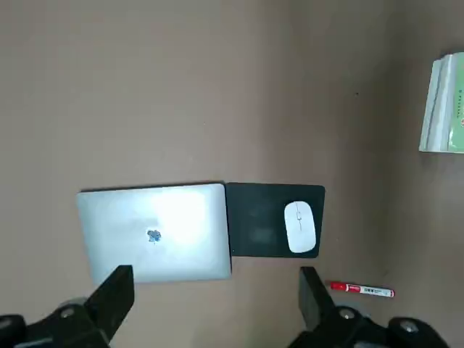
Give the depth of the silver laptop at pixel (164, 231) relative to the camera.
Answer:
about 23.1 in
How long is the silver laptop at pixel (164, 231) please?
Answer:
about 11.9 in
